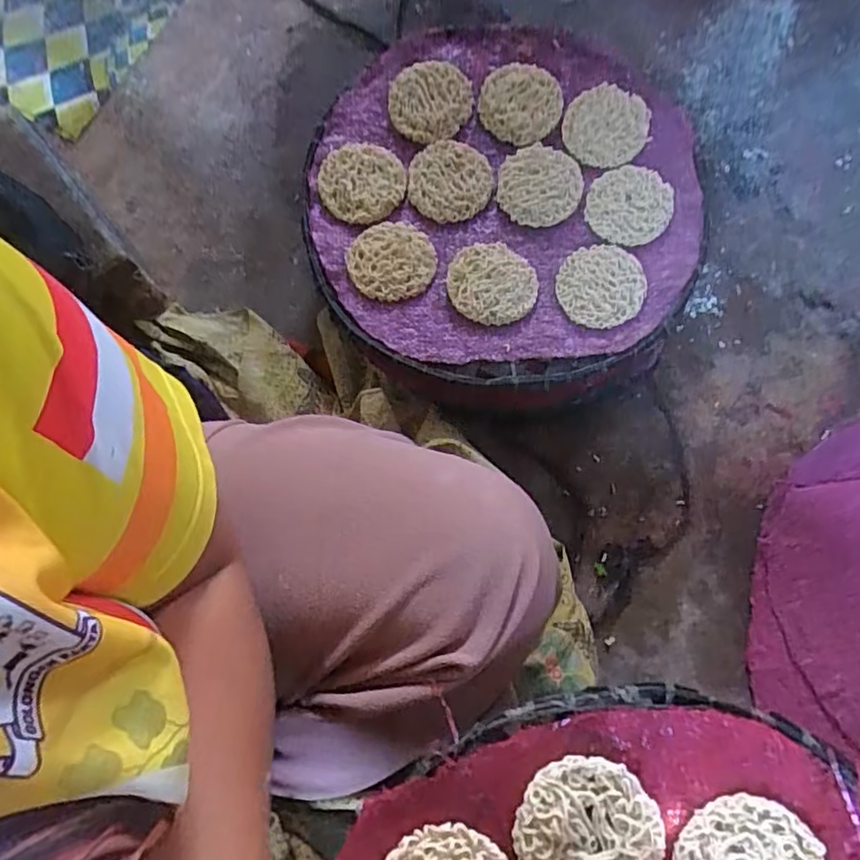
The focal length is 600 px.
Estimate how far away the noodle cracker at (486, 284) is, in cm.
52.3
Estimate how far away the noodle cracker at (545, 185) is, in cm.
54.1
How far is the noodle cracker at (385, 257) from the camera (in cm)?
52.9
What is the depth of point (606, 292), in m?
0.514
